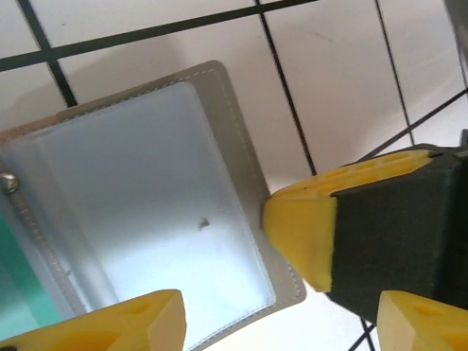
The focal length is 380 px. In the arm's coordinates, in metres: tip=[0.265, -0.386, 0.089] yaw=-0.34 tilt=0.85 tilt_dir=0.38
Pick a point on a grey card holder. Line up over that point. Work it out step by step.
Grey card holder: pixel (140, 197)
Where the gripper would land: (170, 267)
Gap right in the picture ≈ -0.013 m
Gap up in the picture ≈ 0.027 m
Picture right, in the arm's axes = (cos(yaw), sin(yaw)) = (cos(-0.34), sin(-0.34)) = (0.943, -0.333)
Picture up, in the arm's axes = (-sin(yaw), cos(yaw)) = (0.333, 0.943)
Move = gap right · picture right + gap up · picture up = -0.013 · (0.943, -0.333) + 0.027 · (0.333, 0.943) = (-0.003, 0.030) m
New position = tip + move = (0.265, -0.386) + (-0.003, 0.030) = (0.262, -0.356) m
Length of the move = √((-0.003)² + 0.030²) = 0.030 m
Lined up to begin with (within 0.02 m)? 0.030 ≥ 0.02, so no
